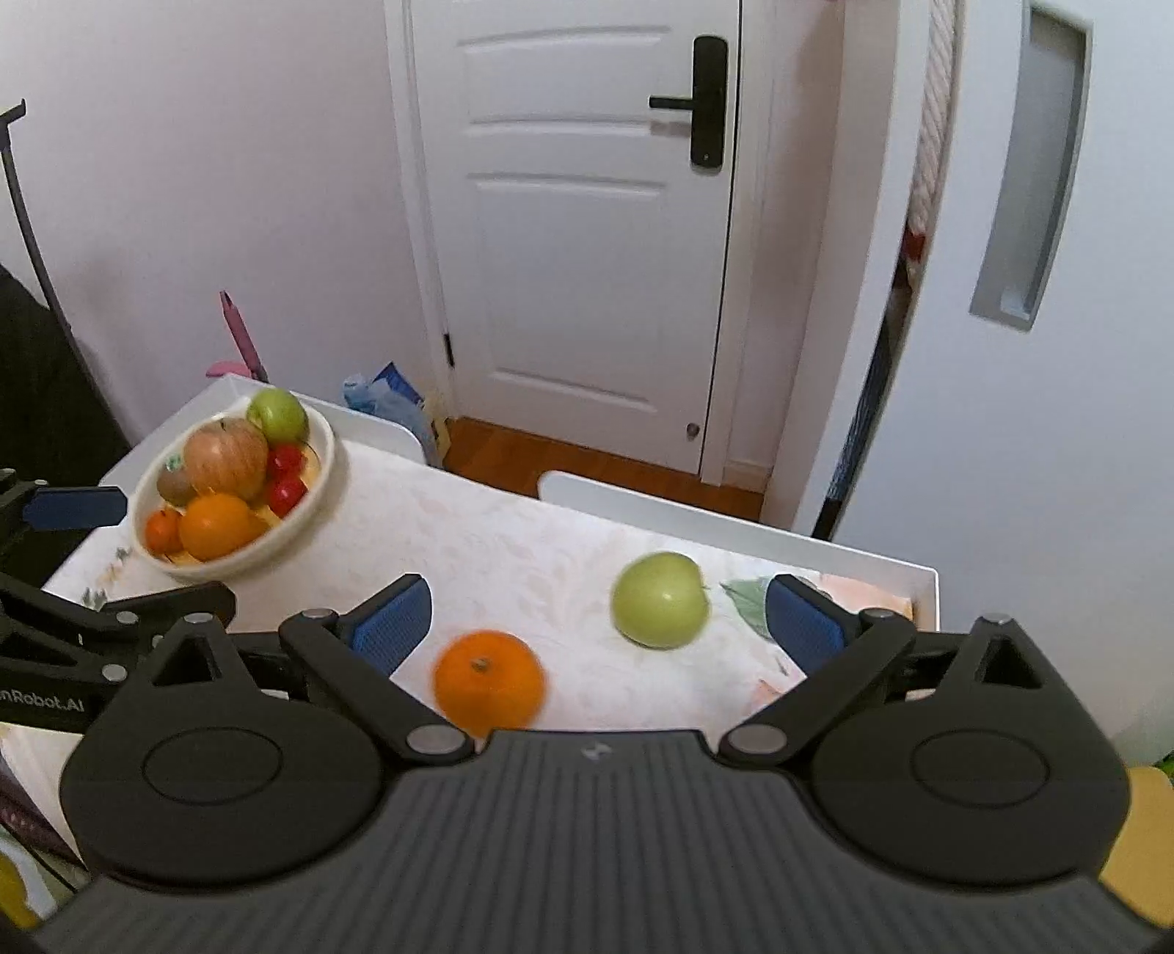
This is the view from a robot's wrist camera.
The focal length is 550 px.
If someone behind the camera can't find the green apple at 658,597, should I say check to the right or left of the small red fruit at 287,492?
right

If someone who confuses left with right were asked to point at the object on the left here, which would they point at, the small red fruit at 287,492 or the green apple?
the green apple

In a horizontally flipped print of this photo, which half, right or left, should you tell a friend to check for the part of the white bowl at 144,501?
right

